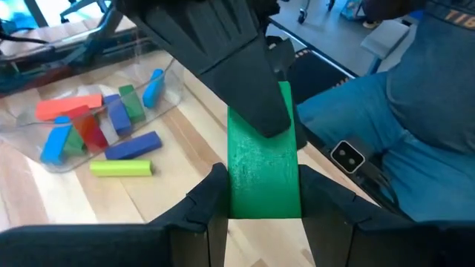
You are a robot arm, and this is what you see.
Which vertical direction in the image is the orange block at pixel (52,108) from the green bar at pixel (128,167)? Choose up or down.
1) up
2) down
1) up
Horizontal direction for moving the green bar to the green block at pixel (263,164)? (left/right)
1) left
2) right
2) right
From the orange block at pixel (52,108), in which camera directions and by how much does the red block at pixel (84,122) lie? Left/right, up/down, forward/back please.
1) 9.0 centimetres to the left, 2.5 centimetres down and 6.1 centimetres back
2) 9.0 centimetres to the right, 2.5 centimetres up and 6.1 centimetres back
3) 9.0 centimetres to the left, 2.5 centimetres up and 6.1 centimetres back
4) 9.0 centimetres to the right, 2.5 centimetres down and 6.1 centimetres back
4) 9.0 centimetres to the right, 2.5 centimetres down and 6.1 centimetres back
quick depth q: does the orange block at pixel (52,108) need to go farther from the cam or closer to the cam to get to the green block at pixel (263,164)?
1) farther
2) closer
2) closer
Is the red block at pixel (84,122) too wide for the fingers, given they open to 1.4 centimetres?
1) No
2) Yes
2) Yes
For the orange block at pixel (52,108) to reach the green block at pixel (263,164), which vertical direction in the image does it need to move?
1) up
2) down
2) down
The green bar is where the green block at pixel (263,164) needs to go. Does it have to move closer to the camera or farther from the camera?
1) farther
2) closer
1) farther
